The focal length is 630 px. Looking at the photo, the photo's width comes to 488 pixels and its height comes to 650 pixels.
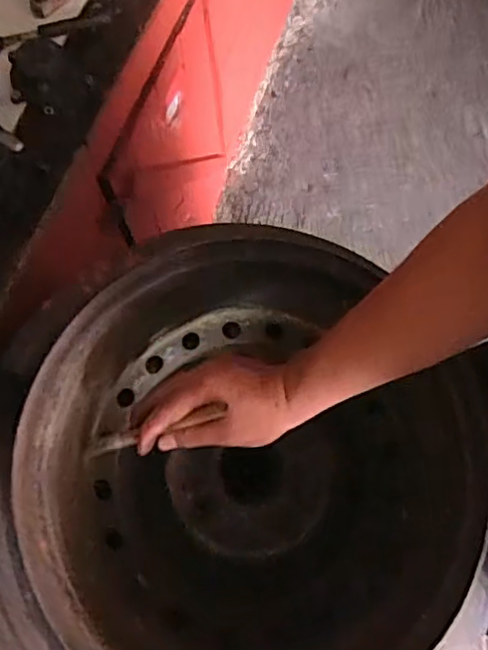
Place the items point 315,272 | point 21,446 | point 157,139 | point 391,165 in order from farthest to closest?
point 391,165 > point 157,139 > point 315,272 > point 21,446

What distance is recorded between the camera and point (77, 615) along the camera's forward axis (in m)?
0.496

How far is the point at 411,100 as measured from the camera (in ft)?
5.476

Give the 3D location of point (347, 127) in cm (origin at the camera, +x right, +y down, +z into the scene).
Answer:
(27.4, -52.6, 163.8)

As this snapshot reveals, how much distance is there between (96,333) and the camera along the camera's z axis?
0.568 metres

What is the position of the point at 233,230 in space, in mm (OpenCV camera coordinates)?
(-13, -120, 790)

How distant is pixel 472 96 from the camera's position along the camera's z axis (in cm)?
164.9

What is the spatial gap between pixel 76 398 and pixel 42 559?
5.05 inches

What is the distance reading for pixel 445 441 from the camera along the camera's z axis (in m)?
0.635

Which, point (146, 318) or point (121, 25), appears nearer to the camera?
point (146, 318)

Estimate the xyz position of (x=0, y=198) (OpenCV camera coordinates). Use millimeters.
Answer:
(-301, -158, 783)

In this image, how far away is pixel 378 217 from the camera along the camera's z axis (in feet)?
5.001

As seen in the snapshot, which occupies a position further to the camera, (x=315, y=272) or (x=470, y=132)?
(x=470, y=132)

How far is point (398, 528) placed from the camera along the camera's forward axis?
0.608 m

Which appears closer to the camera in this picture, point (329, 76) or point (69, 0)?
point (69, 0)

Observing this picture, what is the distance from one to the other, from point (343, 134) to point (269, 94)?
22.9 centimetres

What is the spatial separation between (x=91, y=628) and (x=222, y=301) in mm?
298

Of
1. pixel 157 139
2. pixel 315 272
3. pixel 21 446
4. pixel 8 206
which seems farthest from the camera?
pixel 157 139

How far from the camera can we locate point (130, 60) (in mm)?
916

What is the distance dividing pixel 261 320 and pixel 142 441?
0.207m

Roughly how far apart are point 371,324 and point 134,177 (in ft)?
1.968

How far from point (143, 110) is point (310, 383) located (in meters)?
0.619

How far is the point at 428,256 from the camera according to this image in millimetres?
460
